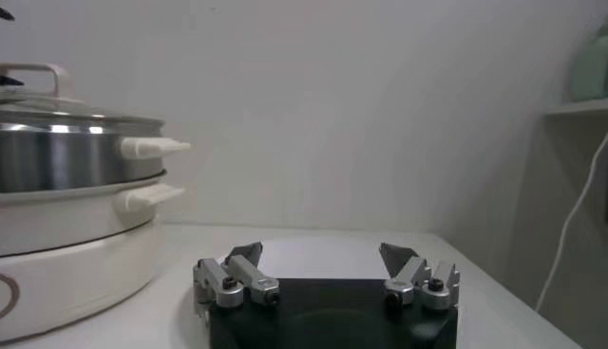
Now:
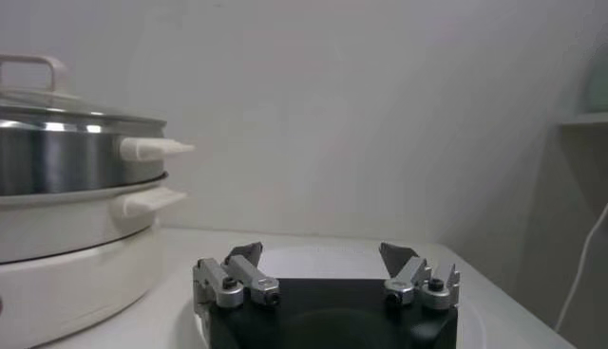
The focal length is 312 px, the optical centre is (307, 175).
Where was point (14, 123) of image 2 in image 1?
[23, 127]
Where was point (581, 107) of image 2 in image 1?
[566, 96]
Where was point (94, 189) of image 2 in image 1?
[98, 185]
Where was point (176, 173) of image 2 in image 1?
[174, 169]
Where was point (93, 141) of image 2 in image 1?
[96, 141]
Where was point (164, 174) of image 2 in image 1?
[163, 170]
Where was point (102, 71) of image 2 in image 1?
[101, 74]
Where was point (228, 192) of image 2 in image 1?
[226, 187]
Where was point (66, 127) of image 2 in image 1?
[70, 129]
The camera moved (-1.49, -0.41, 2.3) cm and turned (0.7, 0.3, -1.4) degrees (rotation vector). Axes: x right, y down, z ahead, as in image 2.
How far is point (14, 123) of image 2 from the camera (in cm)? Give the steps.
In image 1: (23, 127)
Lens distortion: small
Without the rotation = (23, 127) rotated by (-0.7, -0.3, 1.4) degrees = (22, 124)
Shift in x = 22 - 14 = 8 px, too small to triangulate
Estimated depth: about 25.3 cm
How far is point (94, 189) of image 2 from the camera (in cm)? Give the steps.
In image 1: (98, 185)
Lens distortion: small
Without the rotation = (98, 185) rotated by (-0.7, -0.3, 1.4) degrees = (95, 184)
Shift in y = 184 - 189 = -5 px, too small to triangulate
Estimated depth: about 29.8 cm
